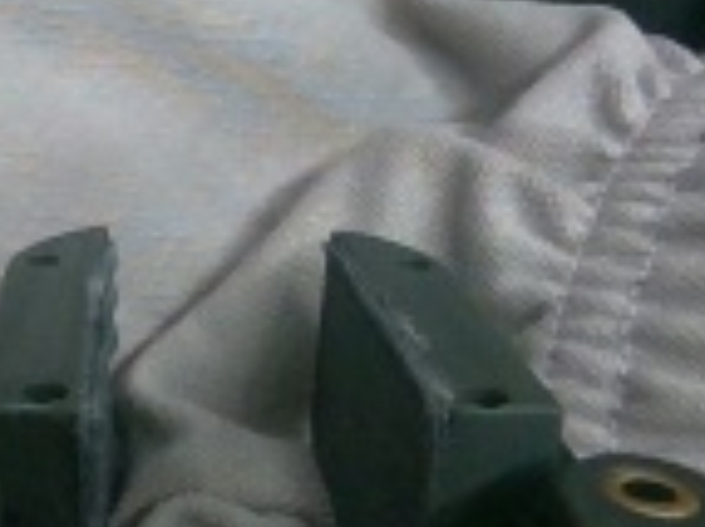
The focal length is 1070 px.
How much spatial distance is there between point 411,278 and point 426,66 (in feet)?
0.161

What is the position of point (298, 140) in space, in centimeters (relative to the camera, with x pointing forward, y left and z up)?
(12.6, 0.7, 1.4)

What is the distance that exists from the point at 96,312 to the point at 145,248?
2.5cm

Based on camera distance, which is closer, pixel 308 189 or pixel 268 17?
pixel 308 189

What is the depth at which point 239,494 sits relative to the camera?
9.5 centimetres

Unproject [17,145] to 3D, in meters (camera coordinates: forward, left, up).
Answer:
(0.112, 0.036, 0.013)

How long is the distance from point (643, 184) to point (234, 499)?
0.166ft

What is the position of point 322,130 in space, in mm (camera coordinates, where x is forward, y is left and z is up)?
(127, 4, 15)

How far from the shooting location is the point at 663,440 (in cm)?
10.4

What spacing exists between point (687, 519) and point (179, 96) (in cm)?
7.7

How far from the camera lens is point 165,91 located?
126 millimetres

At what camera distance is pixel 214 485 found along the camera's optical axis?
3.75 inches

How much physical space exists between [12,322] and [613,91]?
68 mm

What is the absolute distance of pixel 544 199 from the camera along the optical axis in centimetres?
11.0

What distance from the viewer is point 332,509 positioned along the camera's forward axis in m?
0.095

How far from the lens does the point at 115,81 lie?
0.407ft

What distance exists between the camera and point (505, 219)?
108 millimetres

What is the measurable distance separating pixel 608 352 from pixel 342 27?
56 mm

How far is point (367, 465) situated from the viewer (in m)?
0.086
